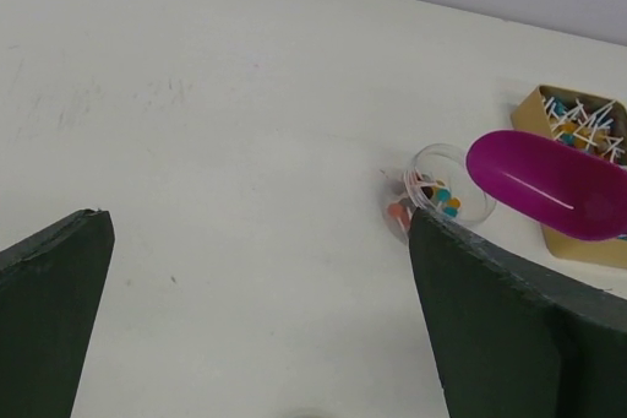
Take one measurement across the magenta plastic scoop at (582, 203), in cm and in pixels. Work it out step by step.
Physical size ≈ 5.8 cm
Opposite edges: (570, 236), (599, 158)
Apparent size = √((599 - 570)² + (236 - 158)²) = 83 px
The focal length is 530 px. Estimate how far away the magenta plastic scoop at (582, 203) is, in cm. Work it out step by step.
Distance from the camera = focal length × physical size / apparent size = 530 × 5.8 / 83 = 37.0 cm
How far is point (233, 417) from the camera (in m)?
0.381
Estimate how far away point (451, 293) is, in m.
0.116
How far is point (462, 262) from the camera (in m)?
0.109
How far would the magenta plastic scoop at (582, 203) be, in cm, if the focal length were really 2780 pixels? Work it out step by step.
Distance from the camera = focal length × physical size / apparent size = 2780 × 5.8 / 83 = 194.3 cm
